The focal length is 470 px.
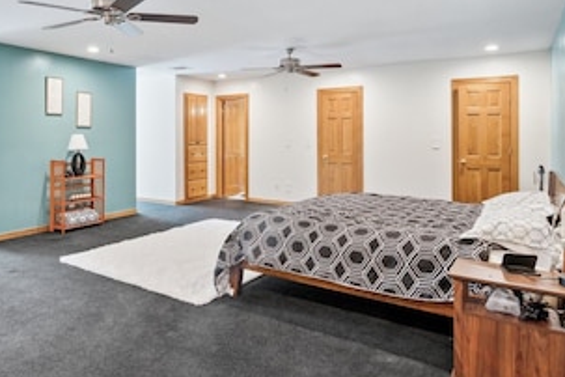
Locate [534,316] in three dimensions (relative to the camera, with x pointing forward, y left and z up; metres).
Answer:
(2.64, -1.18, -0.60)

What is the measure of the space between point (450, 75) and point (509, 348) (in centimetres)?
539

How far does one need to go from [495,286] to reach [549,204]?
5.32 feet

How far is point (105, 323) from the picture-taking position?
10.6 feet

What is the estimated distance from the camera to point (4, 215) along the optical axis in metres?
5.40

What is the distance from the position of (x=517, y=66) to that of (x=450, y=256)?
4.72 meters

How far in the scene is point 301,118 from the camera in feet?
27.5

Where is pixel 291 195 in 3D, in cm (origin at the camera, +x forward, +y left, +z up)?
(864, -7, -7)

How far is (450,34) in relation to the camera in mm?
5507

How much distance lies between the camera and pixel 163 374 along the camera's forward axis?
2647 mm

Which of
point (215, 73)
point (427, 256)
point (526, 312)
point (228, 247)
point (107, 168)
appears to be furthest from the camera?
point (215, 73)

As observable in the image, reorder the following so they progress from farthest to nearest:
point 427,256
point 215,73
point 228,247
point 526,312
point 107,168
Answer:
1. point 215,73
2. point 107,168
3. point 228,247
4. point 427,256
5. point 526,312

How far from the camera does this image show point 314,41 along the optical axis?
565 cm

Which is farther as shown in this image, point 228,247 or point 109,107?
point 109,107

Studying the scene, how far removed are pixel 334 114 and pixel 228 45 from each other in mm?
2887

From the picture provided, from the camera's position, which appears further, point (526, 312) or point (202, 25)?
point (202, 25)

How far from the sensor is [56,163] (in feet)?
19.3

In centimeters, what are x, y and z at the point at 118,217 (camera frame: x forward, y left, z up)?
(696, 256, -42)

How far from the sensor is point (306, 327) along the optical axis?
3.39 m

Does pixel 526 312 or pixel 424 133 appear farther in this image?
pixel 424 133

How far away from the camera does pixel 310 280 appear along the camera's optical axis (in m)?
3.68

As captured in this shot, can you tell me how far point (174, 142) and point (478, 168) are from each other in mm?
4886

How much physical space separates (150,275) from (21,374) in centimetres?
181
